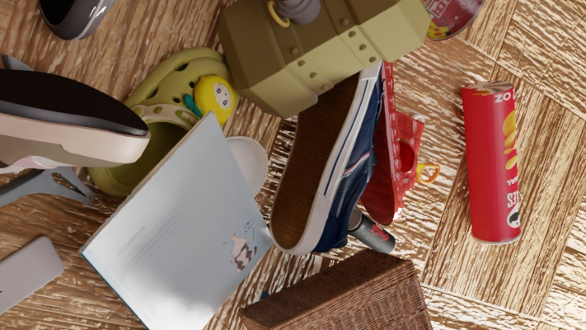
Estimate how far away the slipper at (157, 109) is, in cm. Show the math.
Opposite edges: (87, 172), (226, 65)
Actual size across the view ≈ 17.3 cm
Apparent size = √((226 - 87)² + (172 - 65)²) = 175 px
Focal length ≈ 760 px
Depth = focal length · actual size / apparent size = 760 · 17.3 / 175 = 75.1 cm
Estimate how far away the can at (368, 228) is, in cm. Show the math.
Opposite edges: (349, 218), (393, 250)
Actual size across the view ≈ 6.9 cm
Apparent size = √((393 - 349)² + (250 - 218)²) = 54 px
Depth = focal length · actual size / apparent size = 760 · 6.9 / 54 = 97.1 cm
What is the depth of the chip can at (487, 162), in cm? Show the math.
Opposite edges: (487, 82), (498, 243)
Actual size across the view ≈ 22.5 cm
Apparent size = √((498 - 487)² + (243 - 82)²) = 161 px
Depth = focal length · actual size / apparent size = 760 · 22.5 / 161 = 106.2 cm
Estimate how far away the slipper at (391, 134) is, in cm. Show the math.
Opposite edges: (391, 64), (367, 213)
Actual size across the view ≈ 18.0 cm
Apparent size = √((391 - 367)² + (213 - 64)²) = 151 px
Depth = focal length · actual size / apparent size = 760 · 18.0 / 151 = 90.6 cm
